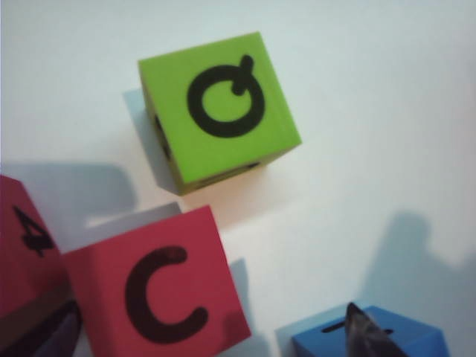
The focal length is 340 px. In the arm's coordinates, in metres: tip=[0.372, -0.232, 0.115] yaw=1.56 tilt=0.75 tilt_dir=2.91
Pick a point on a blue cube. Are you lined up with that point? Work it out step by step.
Blue cube: pixel (420, 340)
Where the gripper would land if lowered straight down: (202, 302)
Offset right in the image ≈ 0.090 m
Offset up in the image ≈ -0.015 m
Image right, in the arm's axes = (cos(yaw), sin(yaw)) = (cos(1.56), sin(1.56)) = (0.011, 1.000)
Image up, in the arm's axes = (-sin(yaw), cos(yaw)) = (-1.000, 0.011)
Move = offset right × image right + offset up × image up = 0.090 × (0.011, 1.000) + (-0.015) × (-1.000, 0.011) = (0.016, 0.090) m
Goal = tip + move = (0.372, -0.232) + (0.016, 0.090) = (0.388, -0.142) m
Length of the move = √(0.016² + 0.090²) = 0.091 m
Lined up (within 0.02 m)? 0.091 ≥ 0.02, so no
